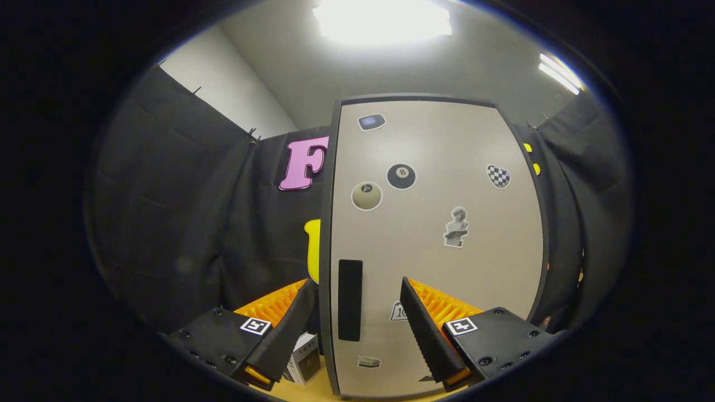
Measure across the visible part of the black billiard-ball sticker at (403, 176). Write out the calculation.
Actual size ≈ 3.7 cm
Edges: (387, 176), (415, 176)
Size in the image = 415 - 387 = 28 px
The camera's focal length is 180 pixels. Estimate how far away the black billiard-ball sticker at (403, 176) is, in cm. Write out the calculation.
Distance from the camera = focal length × actual size / size in the image = 180 × 3.7 / 28 = 23.8 cm
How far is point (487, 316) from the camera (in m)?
0.060
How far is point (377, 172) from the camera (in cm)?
24.0
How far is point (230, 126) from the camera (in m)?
0.763
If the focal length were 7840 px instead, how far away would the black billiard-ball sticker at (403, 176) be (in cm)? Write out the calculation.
Distance from the camera = focal length × actual size / size in the image = 7840 × 3.7 / 28 = 1036.0 cm
